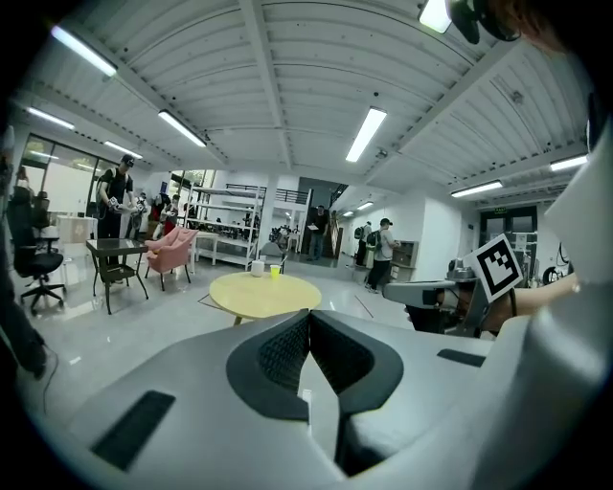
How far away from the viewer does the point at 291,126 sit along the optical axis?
2195 millimetres

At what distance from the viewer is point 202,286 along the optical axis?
2.001 metres

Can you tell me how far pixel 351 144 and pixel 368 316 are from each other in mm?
3133

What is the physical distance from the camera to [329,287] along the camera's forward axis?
3.140 metres

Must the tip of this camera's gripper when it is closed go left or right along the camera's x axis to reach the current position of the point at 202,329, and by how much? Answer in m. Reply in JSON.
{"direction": "left", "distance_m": 1.081}

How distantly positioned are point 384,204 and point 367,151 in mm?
2722

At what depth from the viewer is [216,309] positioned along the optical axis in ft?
5.110

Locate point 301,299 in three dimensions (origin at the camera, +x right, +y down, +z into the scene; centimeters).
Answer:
(-3.5, 29.3, 72.6)

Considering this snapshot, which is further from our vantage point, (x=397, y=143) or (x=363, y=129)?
(x=397, y=143)

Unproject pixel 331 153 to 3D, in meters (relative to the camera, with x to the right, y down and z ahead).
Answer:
(0.536, -2.012, 2.932)

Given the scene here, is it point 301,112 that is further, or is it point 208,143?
point 208,143

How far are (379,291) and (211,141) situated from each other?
546.2cm

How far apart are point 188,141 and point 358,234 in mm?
5487

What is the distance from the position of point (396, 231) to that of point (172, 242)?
5.371 m

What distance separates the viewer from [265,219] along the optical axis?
3.718 meters

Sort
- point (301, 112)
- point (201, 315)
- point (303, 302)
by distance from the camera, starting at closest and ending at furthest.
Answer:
point (303, 302) → point (201, 315) → point (301, 112)

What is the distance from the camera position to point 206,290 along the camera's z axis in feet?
6.301

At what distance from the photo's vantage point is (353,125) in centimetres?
193.3

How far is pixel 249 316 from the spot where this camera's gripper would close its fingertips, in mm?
498

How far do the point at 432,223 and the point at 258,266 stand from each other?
3930 millimetres

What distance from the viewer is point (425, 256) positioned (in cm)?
289.5

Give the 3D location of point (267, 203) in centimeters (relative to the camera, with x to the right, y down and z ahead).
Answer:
(-107.5, -106.3, 372.4)

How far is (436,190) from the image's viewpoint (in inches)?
112.54

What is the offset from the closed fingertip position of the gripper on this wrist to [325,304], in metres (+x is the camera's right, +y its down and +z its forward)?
(0.278, 0.978, 2.183)

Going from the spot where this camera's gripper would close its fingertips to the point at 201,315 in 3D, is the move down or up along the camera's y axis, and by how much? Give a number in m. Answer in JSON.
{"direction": "down", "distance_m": 0.789}

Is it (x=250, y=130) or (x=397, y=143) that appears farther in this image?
(x=250, y=130)

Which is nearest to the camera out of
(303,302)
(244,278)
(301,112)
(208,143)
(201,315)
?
(303,302)
